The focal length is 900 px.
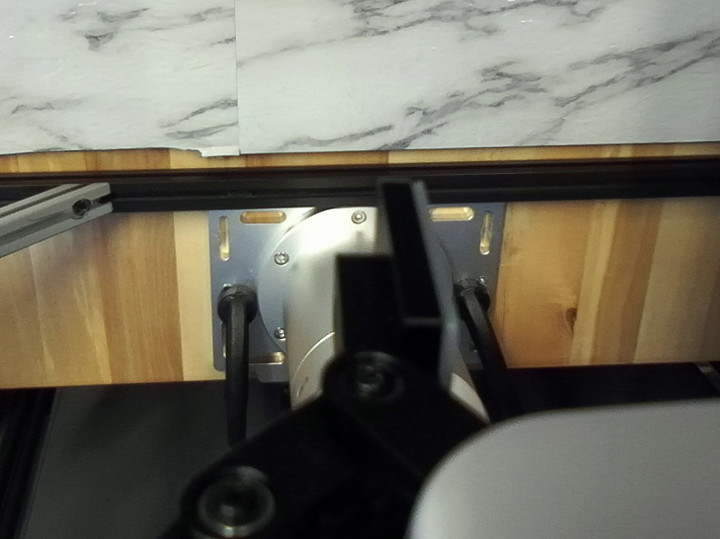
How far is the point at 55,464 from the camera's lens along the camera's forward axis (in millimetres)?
982

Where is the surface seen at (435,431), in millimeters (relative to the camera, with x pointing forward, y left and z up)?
(100, -8, -17)

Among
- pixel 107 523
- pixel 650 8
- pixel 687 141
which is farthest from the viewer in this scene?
pixel 107 523

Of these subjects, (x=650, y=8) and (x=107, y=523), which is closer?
(x=650, y=8)

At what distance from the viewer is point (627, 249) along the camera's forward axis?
60.8cm

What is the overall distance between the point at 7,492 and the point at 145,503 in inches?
5.87

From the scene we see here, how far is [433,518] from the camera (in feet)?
0.252

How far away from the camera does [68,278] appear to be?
1.858 feet

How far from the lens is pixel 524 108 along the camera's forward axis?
54.3 cm

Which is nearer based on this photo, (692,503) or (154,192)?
(692,503)

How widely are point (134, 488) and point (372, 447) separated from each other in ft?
2.979

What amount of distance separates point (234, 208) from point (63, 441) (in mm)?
580

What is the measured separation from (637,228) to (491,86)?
0.479ft

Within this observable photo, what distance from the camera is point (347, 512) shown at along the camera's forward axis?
4.11 inches

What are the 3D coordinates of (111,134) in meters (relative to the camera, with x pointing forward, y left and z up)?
(0.517, 0.146, 0.080)

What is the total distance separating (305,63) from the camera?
20.15 inches

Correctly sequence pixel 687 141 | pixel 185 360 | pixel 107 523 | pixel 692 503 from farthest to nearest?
1. pixel 107 523
2. pixel 185 360
3. pixel 687 141
4. pixel 692 503

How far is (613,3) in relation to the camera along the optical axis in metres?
0.518

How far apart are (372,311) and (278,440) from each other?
27mm

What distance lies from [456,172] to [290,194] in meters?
0.102

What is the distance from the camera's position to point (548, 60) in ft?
1.740

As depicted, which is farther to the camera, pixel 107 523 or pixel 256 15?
pixel 107 523

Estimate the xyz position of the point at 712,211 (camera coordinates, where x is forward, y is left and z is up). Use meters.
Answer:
(0.601, -0.226, 0.039)
